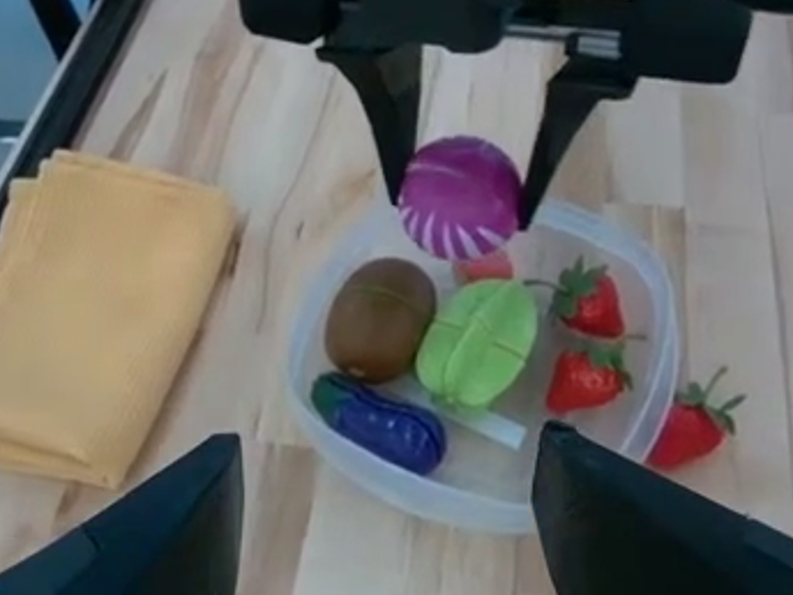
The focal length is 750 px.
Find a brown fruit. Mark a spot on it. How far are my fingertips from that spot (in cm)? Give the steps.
Where the fingertips would meet: pixel (383, 463), depth ≈ 11.0 cm
Brown fruit: pixel (381, 312), depth ≈ 35.8 cm
Forward = object depth − fingertip depth = 35.8 − 11.0 = 24.8 cm
Right of the fingertips ≈ 2.2 cm
Down from the fingertips ≈ -2.9 cm
Distance = √(forward² + right² + down²) = √(24.8² + 2.2² + (-2.9)²) = 25.1 cm
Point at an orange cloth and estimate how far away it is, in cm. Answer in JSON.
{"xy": [42, 379], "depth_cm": 38.7}
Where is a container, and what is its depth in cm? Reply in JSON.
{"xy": [457, 494], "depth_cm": 30.7}
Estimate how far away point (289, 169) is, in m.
0.487
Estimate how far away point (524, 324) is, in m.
0.357
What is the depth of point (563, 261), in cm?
39.7
